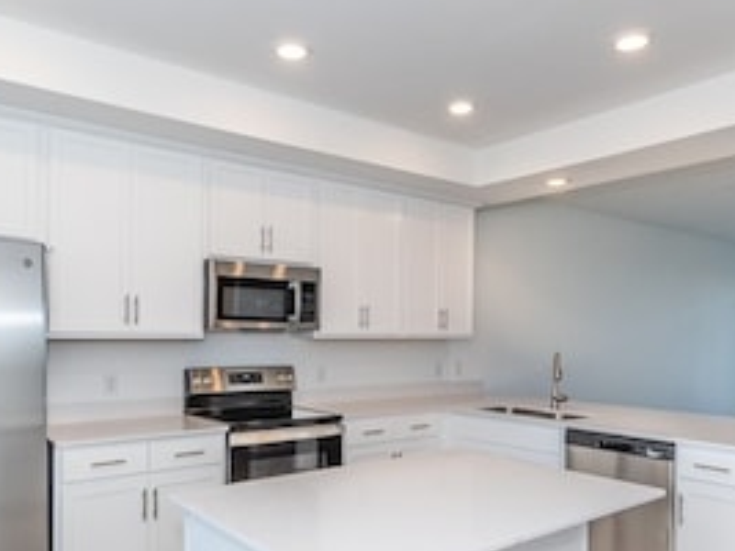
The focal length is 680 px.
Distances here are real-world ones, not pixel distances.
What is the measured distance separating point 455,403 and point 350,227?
147cm

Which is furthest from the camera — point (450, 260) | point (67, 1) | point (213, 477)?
point (450, 260)

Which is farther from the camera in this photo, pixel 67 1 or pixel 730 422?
pixel 730 422

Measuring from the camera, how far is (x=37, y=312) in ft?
9.33

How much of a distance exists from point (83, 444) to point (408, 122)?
252cm

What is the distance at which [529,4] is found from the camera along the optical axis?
2685 millimetres

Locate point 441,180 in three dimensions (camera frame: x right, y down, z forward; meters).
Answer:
(0.48, -0.60, 4.50)

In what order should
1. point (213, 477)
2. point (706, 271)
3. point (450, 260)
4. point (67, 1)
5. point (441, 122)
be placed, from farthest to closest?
point (706, 271) > point (450, 260) > point (441, 122) > point (213, 477) > point (67, 1)

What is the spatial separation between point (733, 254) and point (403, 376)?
5864mm

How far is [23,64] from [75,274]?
981mm

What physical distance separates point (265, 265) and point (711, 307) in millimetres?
6402

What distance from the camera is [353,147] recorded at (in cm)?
399

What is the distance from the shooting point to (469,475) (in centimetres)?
239

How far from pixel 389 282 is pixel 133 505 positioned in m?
2.23

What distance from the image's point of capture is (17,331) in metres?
2.78

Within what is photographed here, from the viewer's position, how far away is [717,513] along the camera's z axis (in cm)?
308

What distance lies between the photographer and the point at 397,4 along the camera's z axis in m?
2.69

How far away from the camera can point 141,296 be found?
11.6 ft

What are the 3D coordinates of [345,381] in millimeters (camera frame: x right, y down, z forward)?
(-162, 760, 4661)

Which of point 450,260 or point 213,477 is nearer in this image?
point 213,477

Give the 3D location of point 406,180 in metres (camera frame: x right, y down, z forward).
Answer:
(0.24, -0.60, 4.48)

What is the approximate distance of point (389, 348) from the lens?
4.94 m

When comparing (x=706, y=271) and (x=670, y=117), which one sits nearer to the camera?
(x=670, y=117)
